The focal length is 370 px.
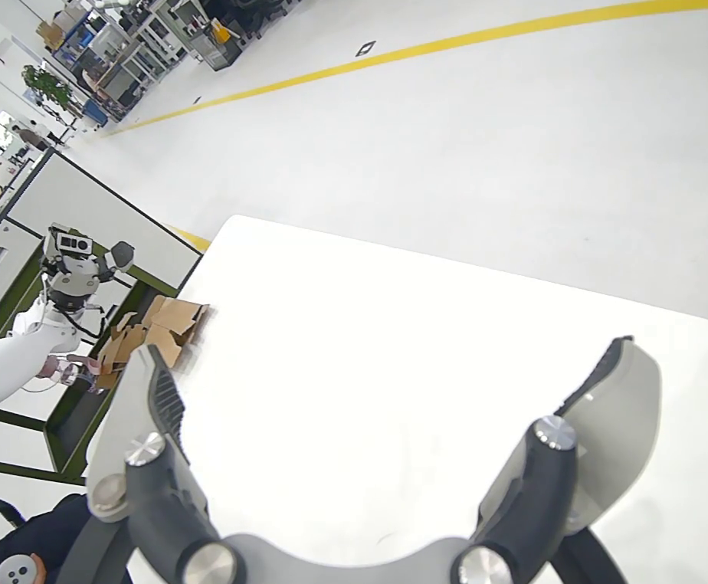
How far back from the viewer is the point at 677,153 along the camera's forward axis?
997 mm

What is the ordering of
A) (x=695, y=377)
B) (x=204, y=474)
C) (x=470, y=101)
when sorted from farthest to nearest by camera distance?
(x=470, y=101) > (x=204, y=474) > (x=695, y=377)

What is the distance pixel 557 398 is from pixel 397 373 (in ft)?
0.56

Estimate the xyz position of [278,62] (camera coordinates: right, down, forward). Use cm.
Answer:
(-65.1, -197.7, 322.4)

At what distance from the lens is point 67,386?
1182 mm

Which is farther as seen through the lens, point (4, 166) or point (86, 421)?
point (4, 166)

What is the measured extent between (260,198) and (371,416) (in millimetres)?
2006

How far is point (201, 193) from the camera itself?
8.823ft

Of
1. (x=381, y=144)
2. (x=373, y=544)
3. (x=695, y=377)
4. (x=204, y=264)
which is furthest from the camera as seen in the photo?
(x=381, y=144)

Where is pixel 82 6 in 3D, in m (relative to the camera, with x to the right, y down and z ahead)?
(-3.412, -3.591, 4.542)

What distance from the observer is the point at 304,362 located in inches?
19.90

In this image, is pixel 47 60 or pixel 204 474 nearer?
pixel 204 474

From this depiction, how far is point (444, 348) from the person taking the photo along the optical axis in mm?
398

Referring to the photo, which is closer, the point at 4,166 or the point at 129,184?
the point at 129,184

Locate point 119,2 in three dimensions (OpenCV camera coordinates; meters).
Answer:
(-2.801, -3.465, 4.371)

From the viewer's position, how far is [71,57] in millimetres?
4750

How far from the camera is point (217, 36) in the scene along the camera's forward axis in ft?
12.07

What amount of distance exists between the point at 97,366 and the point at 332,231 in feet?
3.43

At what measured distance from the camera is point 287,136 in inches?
95.17

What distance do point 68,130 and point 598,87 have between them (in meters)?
6.61

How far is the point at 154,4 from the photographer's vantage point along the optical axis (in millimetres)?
3827

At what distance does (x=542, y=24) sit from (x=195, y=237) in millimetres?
2214

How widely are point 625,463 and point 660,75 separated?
1664mm
